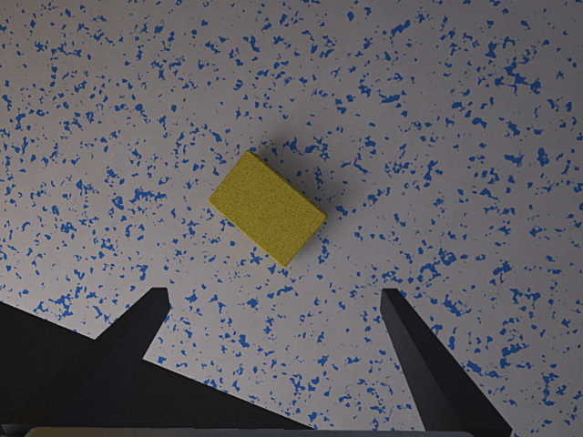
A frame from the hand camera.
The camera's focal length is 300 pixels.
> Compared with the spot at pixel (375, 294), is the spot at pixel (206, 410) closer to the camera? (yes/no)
no
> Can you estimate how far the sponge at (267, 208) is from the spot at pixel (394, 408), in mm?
259
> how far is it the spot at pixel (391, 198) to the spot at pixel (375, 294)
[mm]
105
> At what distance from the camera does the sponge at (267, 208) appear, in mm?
308
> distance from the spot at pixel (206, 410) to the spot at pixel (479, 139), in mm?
1469
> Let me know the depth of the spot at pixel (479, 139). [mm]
305
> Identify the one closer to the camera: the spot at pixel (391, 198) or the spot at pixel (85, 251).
spot at pixel (391, 198)
